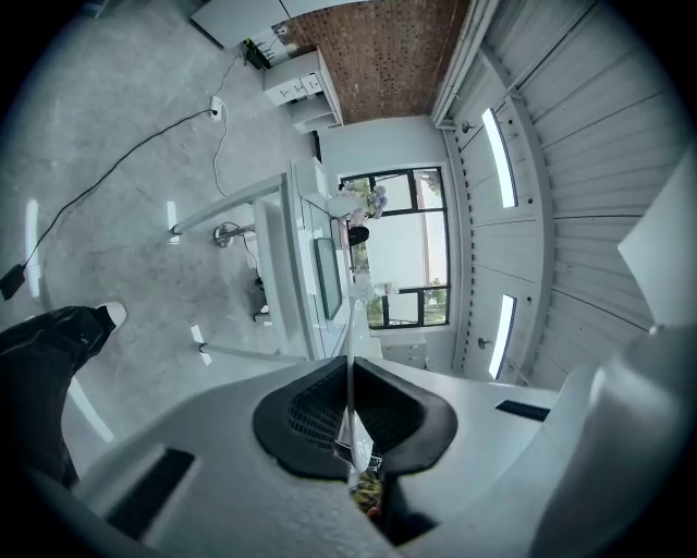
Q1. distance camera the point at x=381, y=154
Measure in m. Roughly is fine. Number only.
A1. 2.9

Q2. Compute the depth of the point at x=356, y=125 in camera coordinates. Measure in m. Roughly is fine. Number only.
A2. 2.8

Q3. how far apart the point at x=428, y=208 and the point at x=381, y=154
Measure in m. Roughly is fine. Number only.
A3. 1.5

